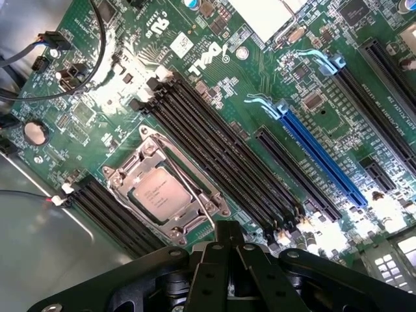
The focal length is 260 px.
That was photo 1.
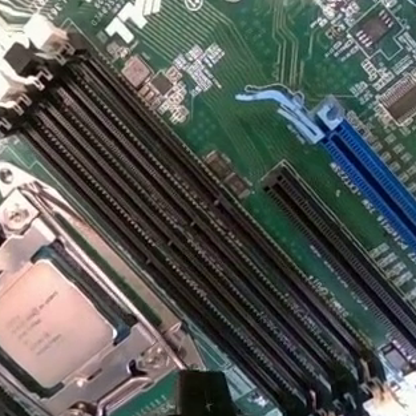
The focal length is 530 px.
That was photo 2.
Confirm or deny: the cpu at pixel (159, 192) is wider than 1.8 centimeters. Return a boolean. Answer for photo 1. True
